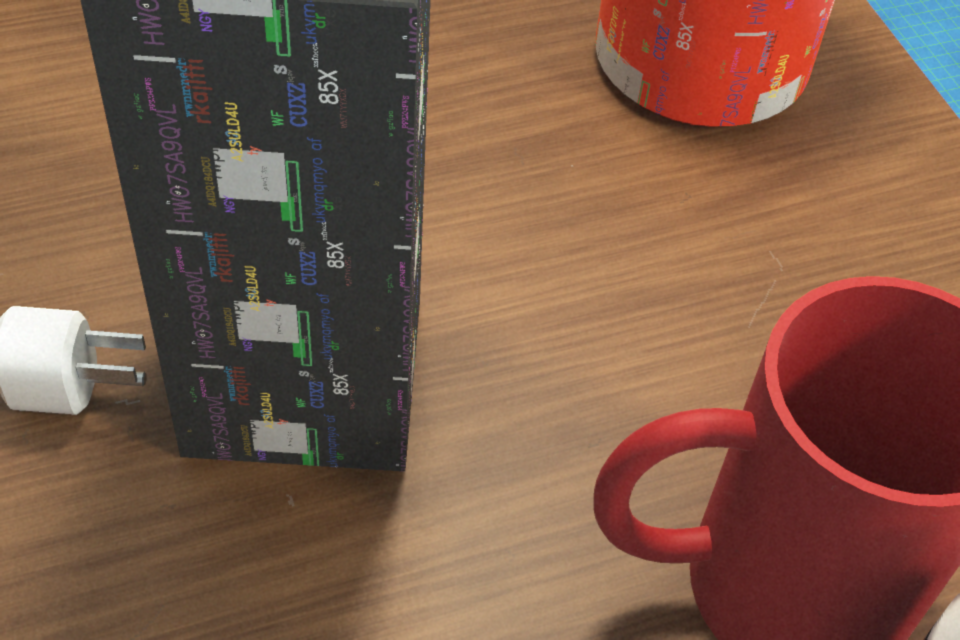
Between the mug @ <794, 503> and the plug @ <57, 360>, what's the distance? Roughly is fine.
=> That's roughly 0.22 m.
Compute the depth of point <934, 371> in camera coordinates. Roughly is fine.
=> Somewhere near 0.37 m.
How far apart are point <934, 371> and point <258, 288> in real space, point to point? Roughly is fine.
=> They're about 0.18 m apart.
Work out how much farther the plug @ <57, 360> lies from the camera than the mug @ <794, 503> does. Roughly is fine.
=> About 0.08 m.
